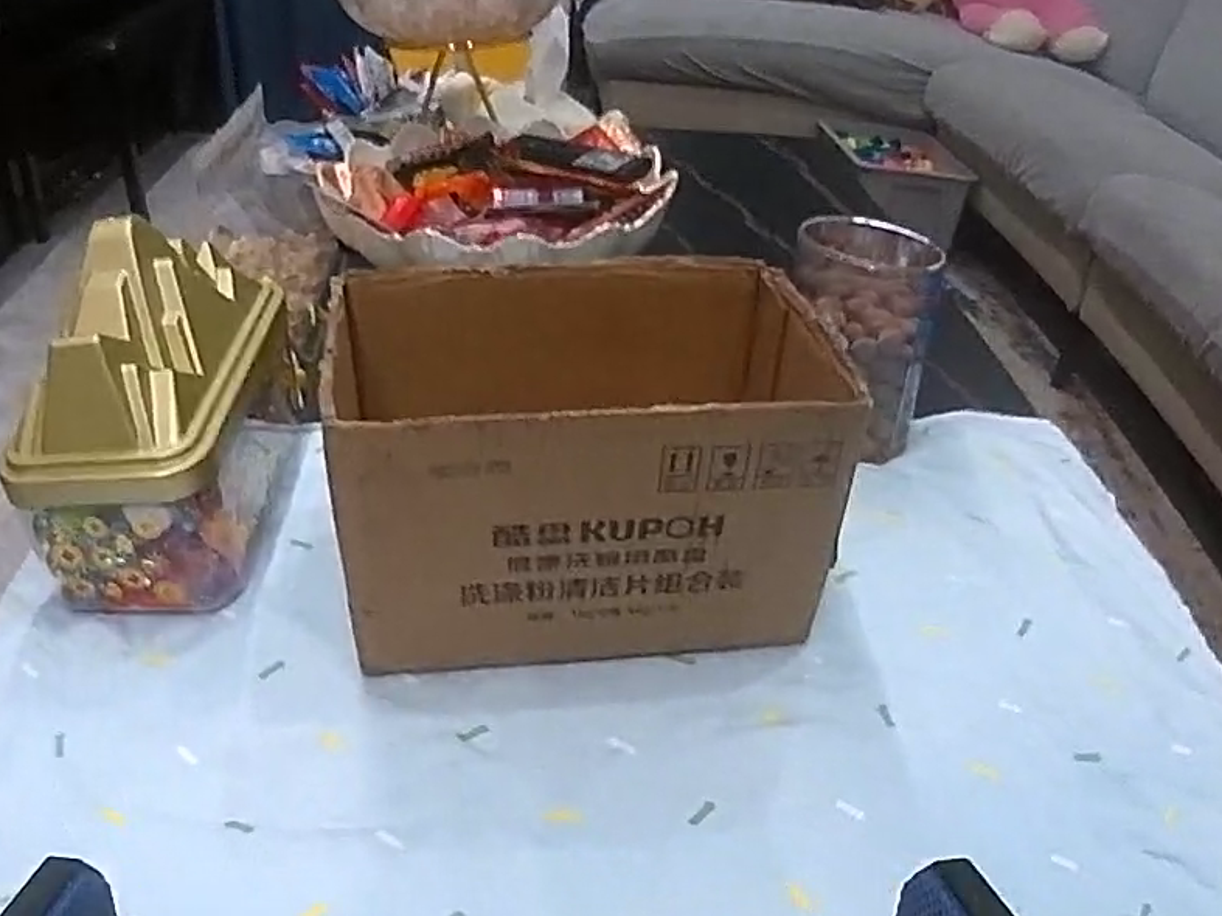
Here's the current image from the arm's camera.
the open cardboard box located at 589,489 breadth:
0.234 m.
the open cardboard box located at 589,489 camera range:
0.401 m.
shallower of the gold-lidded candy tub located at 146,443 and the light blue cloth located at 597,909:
The light blue cloth.
